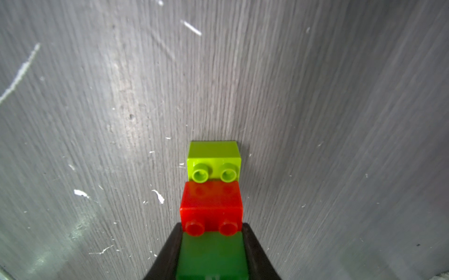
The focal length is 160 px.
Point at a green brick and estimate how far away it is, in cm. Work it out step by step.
Position in the image: (212, 257)
Edges: (179, 255), (245, 255)
Size in pixels = 245 − 179 = 66 px
Actual size ≈ 3.0 cm
Distance from the camera = focal length × actual size / size in pixels = 160 × 3.0 / 66 = 7.3 cm
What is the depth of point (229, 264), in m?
0.068
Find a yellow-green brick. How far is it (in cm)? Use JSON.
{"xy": [213, 155], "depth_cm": 9.0}
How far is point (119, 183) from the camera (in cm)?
12.0
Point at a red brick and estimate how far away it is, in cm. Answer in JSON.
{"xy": [211, 205], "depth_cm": 7.7}
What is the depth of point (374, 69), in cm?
8.8
